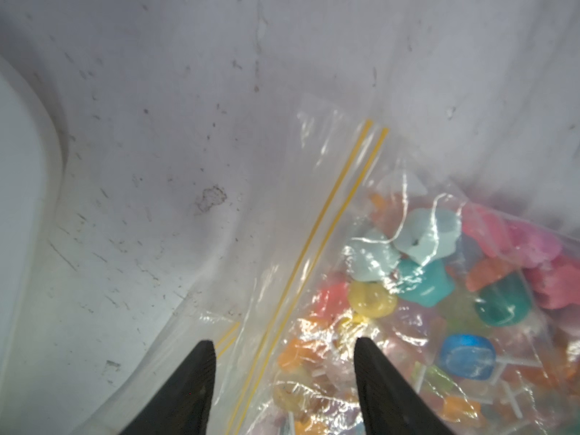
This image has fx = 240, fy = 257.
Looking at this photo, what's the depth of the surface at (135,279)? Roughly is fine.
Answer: 13 cm
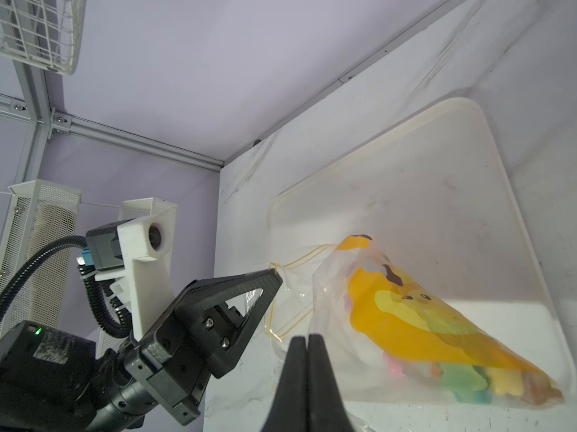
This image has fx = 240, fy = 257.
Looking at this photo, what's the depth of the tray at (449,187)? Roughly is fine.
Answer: 25 cm
